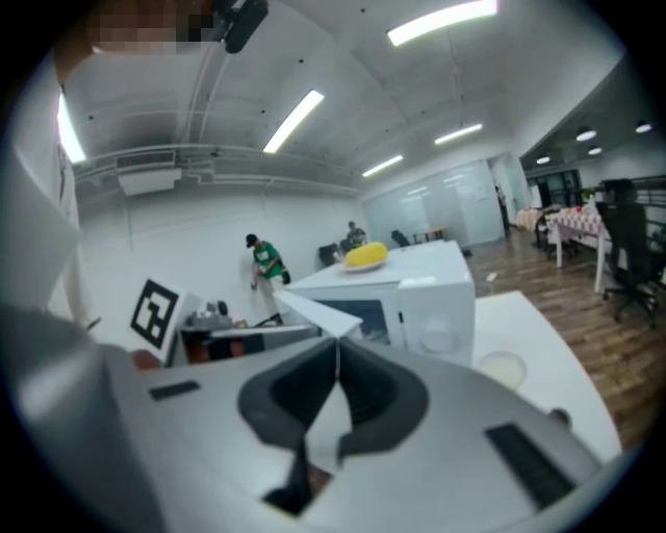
Which sits further from the lens, the microwave located at (426, 303) or the spot at pixel (215, 232)?
Answer: the spot at pixel (215, 232)
Report the depth value at the spot at pixel (346, 280). A rough figure will do. Write numbers in words.
Answer: thirty-three centimetres
Calculate the distance from the spot at pixel (225, 293) to the microwave located at (426, 303). A rough figure will do. Write numbers in words.
Answer: three hundred ten centimetres
Distance of the spot at pixel (435, 228) from the lens? A rough figure will do. Write numbers in words.
Answer: four hundred eighteen centimetres
If I'm looking through this camera, how far away is the spot at pixel (339, 187)? A rough figure will do. Write numbers in words.
Answer: four hundred fifty-six centimetres
What depth would a depth sensor at the camera report for the spot at pixel (235, 245)? A rough figure will do. Write numbers in words.
Answer: two hundred sixty-seven centimetres
Which object has the greater depth, the spot at pixel (302, 232) or the spot at pixel (225, 293)?
Answer: the spot at pixel (302, 232)
